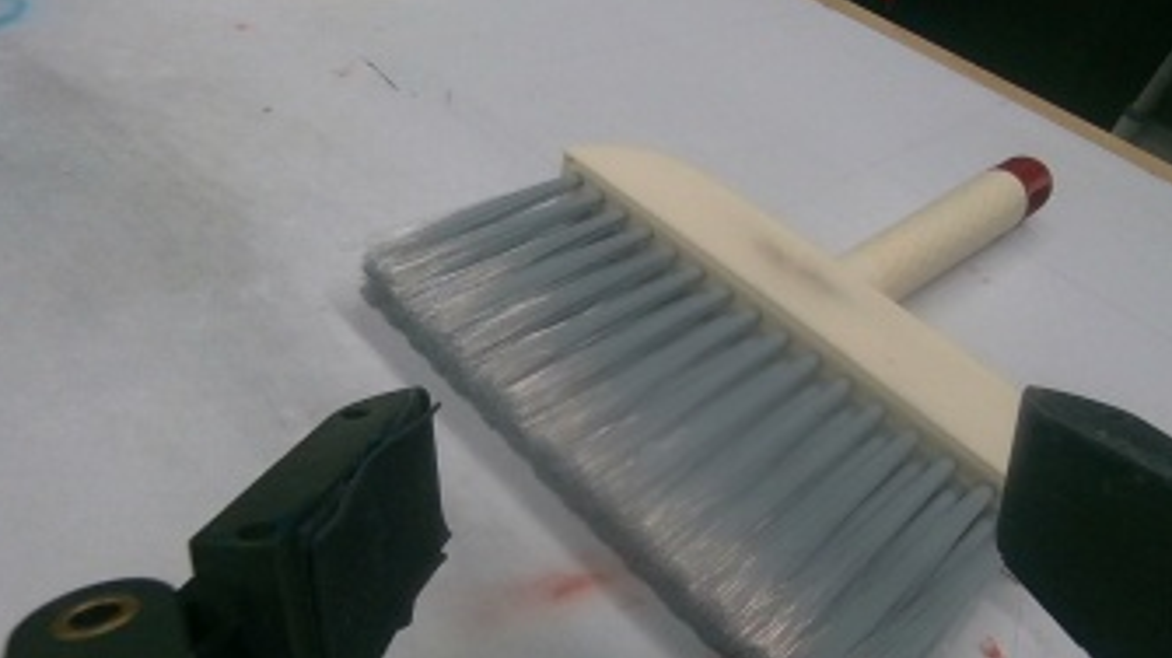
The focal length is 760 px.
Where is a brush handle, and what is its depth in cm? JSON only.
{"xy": [984, 208], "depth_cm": 25.5}
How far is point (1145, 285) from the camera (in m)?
0.287
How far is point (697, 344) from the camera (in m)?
0.177
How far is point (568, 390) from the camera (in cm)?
16.1
